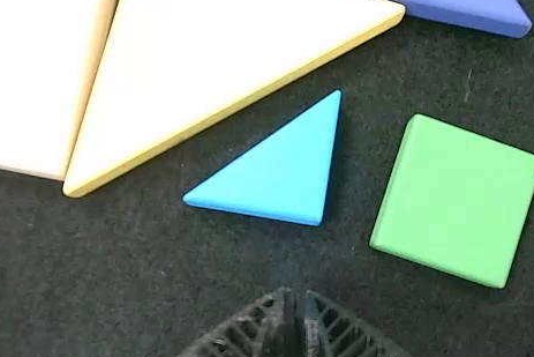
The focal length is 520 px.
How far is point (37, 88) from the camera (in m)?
0.128
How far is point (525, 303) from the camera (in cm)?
13.8
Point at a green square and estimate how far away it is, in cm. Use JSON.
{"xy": [458, 196], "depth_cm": 13.0}
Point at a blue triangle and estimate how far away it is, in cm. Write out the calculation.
Location: (277, 172)
Edge pixels: (259, 142), (316, 224)
Size in the image = sqrt((316 - 259)**2 + (224 - 142)**2) = 100 px
Actual size ~ 2.4 cm
Distance = focal length * actual size / size in the image = 520 * 2.4 / 100 = 12.5 cm
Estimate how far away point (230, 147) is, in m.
0.134
